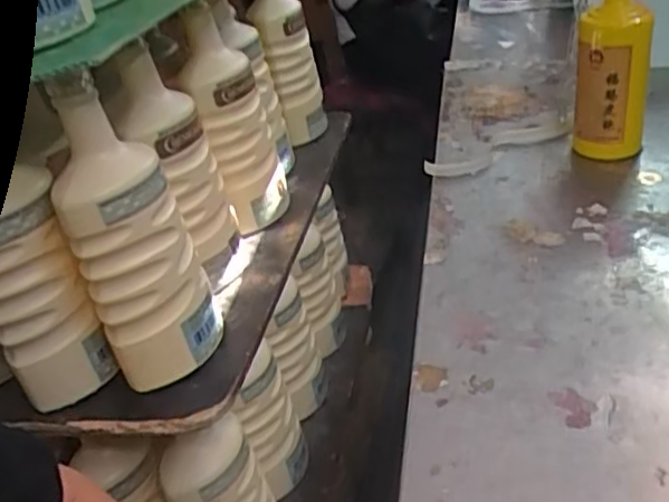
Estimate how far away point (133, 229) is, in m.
0.475
